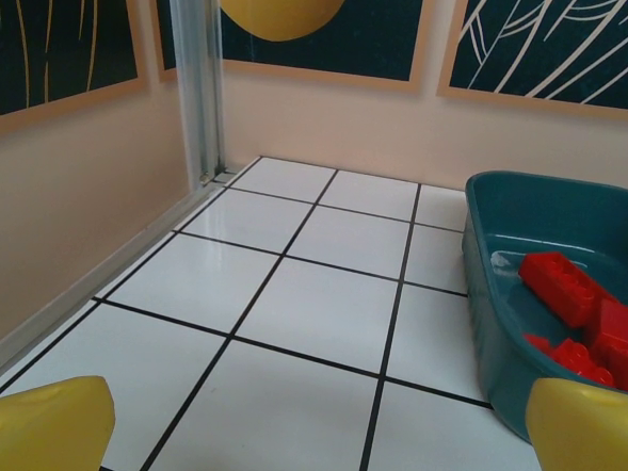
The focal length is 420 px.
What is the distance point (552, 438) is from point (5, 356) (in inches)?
11.99

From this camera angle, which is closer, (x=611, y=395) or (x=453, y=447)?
(x=611, y=395)

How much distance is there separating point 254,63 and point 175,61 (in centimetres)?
8.7

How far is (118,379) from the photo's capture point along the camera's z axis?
0.781 ft

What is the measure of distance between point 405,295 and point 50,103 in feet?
1.013

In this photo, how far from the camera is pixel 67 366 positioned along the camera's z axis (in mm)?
244

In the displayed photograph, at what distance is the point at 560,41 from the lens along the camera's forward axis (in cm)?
39.4

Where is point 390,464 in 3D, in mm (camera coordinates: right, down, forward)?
(38, 114, 206)

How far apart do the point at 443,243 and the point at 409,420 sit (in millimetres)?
197

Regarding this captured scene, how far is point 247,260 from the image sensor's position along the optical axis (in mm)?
345

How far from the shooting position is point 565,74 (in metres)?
0.405

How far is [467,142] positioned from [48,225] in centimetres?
41.1

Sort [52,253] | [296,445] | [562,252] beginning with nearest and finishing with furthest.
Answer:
[296,445] → [52,253] → [562,252]

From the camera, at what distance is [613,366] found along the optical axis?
23.6 cm

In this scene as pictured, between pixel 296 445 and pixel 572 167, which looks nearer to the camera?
pixel 296 445

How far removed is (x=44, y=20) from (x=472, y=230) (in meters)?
0.339

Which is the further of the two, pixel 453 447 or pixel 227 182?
pixel 227 182

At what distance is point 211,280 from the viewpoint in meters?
0.321

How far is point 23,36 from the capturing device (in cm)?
29.4

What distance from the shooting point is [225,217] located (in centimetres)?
40.3

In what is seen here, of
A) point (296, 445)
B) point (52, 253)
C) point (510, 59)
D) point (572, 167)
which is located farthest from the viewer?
point (572, 167)

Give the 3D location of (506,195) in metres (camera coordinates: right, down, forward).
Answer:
(0.170, -0.035, 0.370)

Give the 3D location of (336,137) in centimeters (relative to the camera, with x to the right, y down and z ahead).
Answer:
(2.6, -11.5, 50.2)
